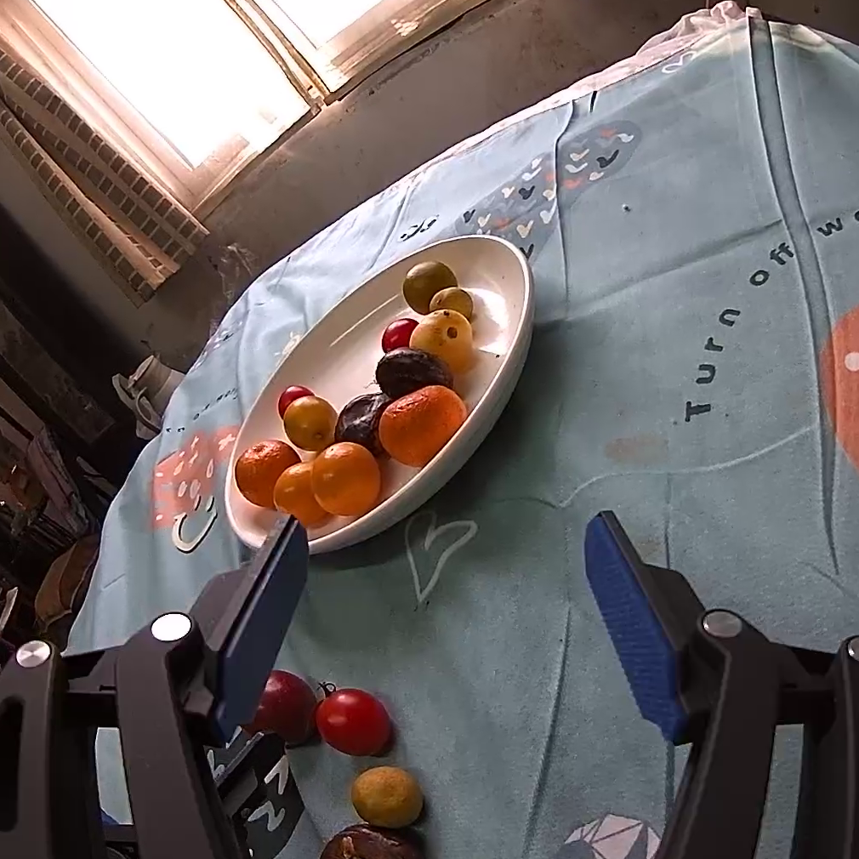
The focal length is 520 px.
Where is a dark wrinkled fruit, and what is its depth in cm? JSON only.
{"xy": [407, 369], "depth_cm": 28.0}
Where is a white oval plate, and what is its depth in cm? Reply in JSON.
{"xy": [337, 358], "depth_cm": 42.3}
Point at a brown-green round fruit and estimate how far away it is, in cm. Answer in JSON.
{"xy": [426, 277], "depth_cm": 35.7}
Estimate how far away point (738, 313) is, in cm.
20.3
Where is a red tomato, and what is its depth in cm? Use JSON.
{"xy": [351, 719], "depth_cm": 17.8}
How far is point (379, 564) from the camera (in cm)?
25.7
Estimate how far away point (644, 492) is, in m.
0.19
